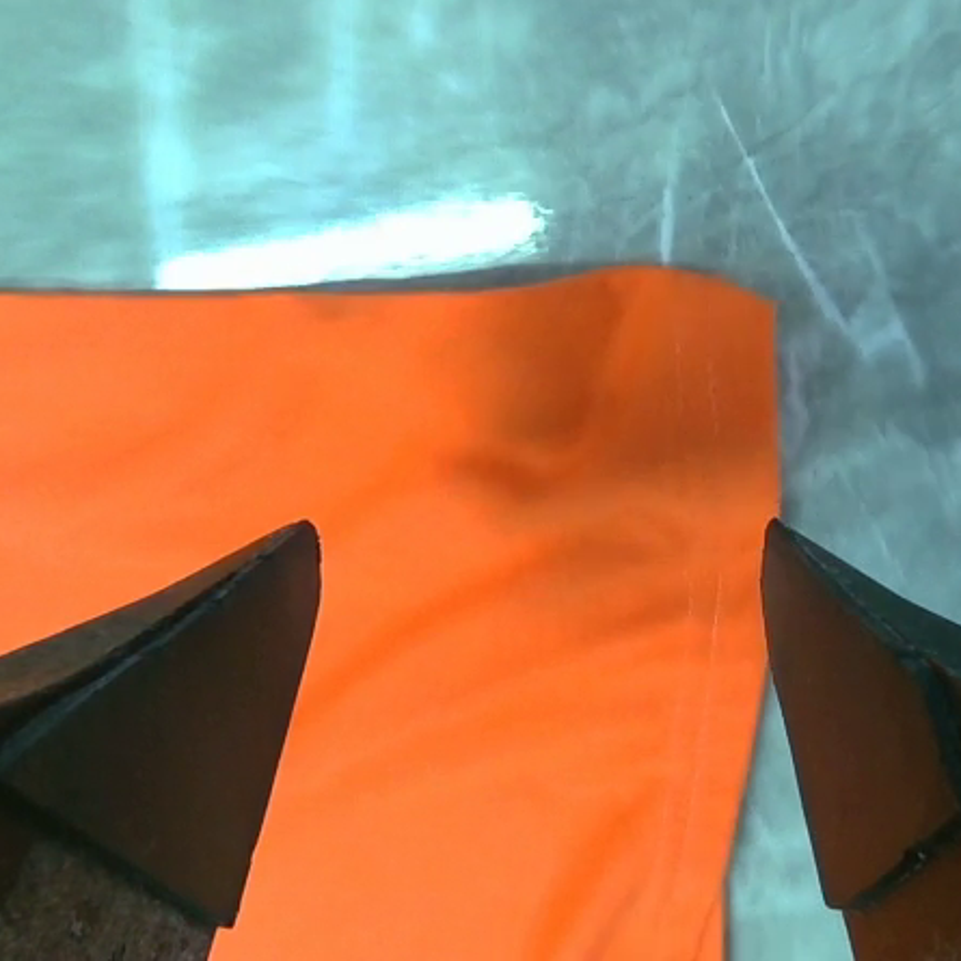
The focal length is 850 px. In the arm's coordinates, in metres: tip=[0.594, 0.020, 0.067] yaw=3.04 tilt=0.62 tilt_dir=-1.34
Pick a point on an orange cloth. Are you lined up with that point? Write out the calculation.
Orange cloth: pixel (532, 474)
Spot straight below the gripper: (585, 469)
Gap right in the image ≈ -0.012 m
Gap up in the image ≈ -0.001 m
Image right, in the arm's axes = (cos(yaw), sin(yaw)) = (cos(3.04), sin(3.04)) = (-0.995, 0.101)
Image up, in the arm's axes = (-sin(yaw), cos(yaw)) = (-0.101, -0.995)
Move = gap right × image right + gap up × image up = -0.012 × (-0.995, 0.101) + (-0.001) × (-0.101, -0.995) = (0.012, 0.000) m
New position = tip + move = (0.594, 0.020) + (0.012, 0.000) = (0.606, 0.020) m
Length of the move = √(0.012² + 0.000²) = 0.012 m
Lined up (within 0.02 m)? 0.012 < 0.02, so yes
